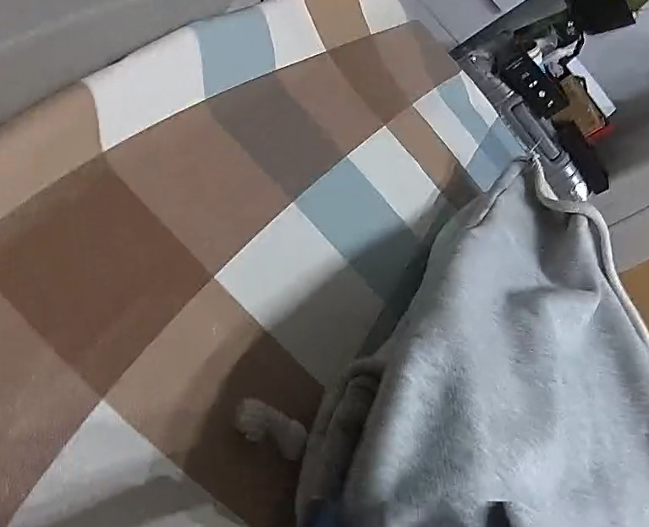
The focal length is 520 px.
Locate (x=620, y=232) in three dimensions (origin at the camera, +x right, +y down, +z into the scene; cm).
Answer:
(87.4, -13.2, 138.9)

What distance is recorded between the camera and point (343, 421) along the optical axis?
164 mm

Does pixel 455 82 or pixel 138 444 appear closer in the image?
pixel 138 444

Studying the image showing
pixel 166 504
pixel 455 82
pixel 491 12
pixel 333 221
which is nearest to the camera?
pixel 166 504

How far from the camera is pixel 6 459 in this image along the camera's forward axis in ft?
0.359

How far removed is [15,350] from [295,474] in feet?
0.322

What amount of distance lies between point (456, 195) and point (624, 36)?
1.667 m

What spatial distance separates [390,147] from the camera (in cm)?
31.6

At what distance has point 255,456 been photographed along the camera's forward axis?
0.516ft

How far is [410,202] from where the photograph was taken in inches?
11.87

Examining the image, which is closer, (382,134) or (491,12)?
(382,134)

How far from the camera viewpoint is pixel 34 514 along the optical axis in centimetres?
10.7

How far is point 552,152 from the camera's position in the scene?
1.179 meters

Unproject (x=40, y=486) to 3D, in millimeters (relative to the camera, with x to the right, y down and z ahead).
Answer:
(-76, 52, 111)

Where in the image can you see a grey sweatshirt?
[532,402]

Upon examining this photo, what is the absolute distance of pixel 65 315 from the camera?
14.0cm

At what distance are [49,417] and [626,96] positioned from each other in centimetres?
197.7

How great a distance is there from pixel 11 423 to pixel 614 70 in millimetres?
1967
